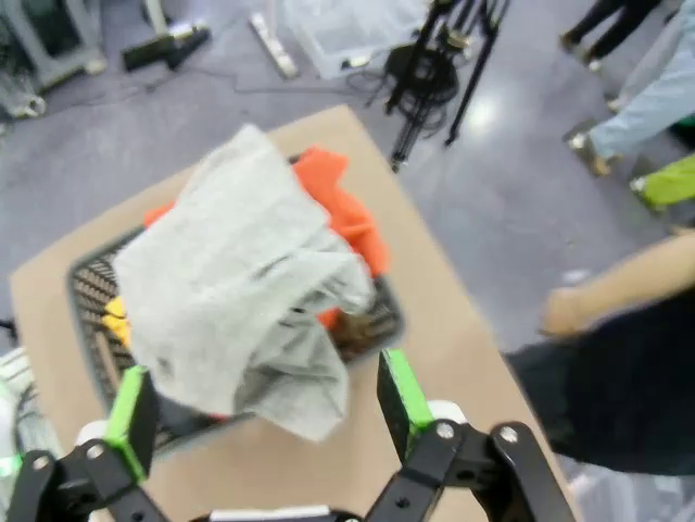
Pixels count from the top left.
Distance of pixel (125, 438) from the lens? It's roughly 0.3 feet from the lens.
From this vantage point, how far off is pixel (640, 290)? Roughly 1.4 feet.
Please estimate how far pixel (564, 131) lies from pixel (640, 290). The distance is about 5.6 feet.
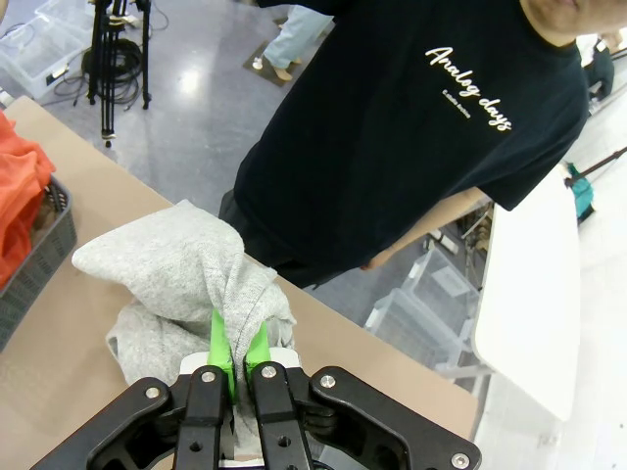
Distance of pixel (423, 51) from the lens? It's roughly 1.1 feet from the lens.
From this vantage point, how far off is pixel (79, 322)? Roughly 1.5 feet.
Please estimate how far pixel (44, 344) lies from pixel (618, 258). The distance is about 7.7 feet.
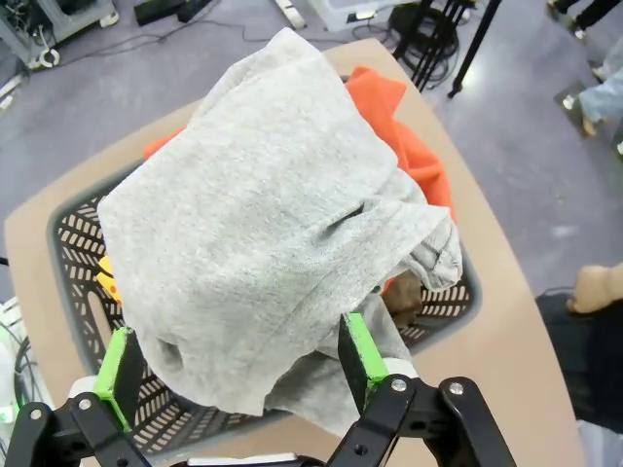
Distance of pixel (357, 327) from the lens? It's roughly 0.4 feet from the lens.
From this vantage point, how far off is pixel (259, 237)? Roughly 0.5 feet.
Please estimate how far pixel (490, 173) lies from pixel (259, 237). The distance is about 4.8 feet.
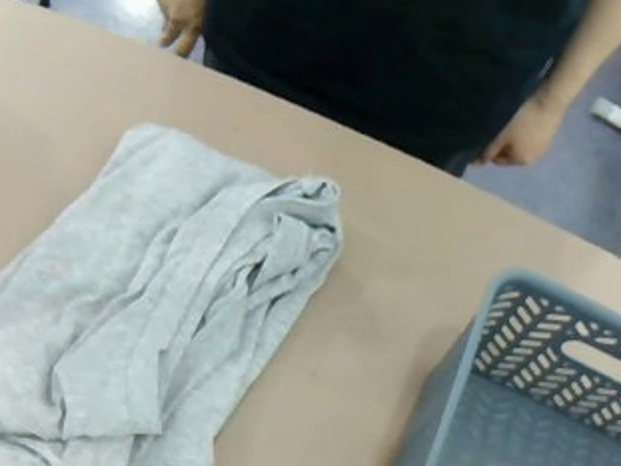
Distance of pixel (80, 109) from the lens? It's roughly 1.8 feet from the lens.
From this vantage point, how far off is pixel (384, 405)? Roughly 1.6 feet.
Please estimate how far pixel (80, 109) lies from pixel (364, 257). The distance is about 0.8 feet.
